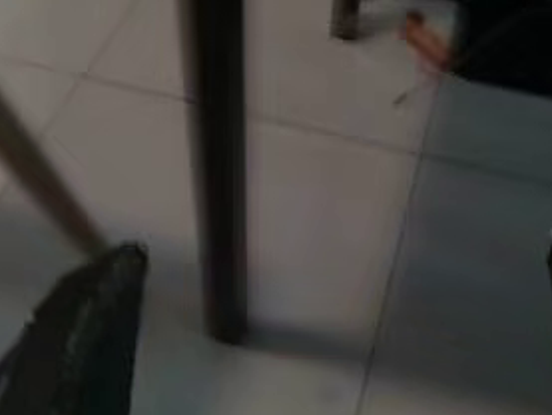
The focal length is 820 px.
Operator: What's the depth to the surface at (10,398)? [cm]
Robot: 8
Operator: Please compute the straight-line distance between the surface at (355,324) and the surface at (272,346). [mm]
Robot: 105
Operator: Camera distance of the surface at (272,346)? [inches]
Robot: 38
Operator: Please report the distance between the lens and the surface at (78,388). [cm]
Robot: 8
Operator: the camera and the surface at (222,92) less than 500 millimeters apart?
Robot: no
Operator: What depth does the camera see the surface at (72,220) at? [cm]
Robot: 90
